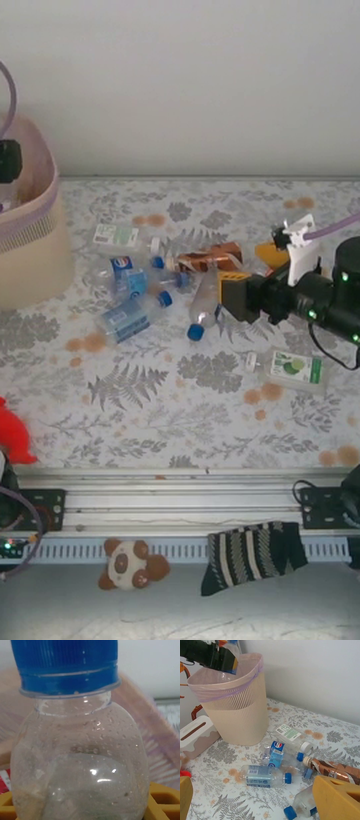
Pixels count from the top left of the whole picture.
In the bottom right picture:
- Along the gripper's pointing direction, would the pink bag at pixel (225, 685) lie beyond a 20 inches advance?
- No
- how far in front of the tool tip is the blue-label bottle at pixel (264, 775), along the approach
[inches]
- About 10.8 inches.
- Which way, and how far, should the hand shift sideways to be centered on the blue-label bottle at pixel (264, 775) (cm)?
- I'd say 3.9 centimetres right.
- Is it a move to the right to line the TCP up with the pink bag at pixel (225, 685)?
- No
